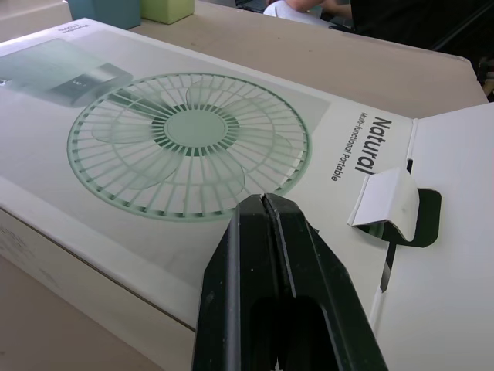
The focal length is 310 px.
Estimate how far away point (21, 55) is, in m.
0.17
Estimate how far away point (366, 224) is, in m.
0.11
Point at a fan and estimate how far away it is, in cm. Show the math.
Position in the image: (170, 147)
Endpoints: (68, 147), (310, 147)
Size in pixels = 310 − 68 = 242 px
True size ≈ 10.6 cm
Distance = focal length × true size ÷ size in pixels = 310 × 10.6 ÷ 242 = 13.6 cm
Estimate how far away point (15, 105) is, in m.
0.14
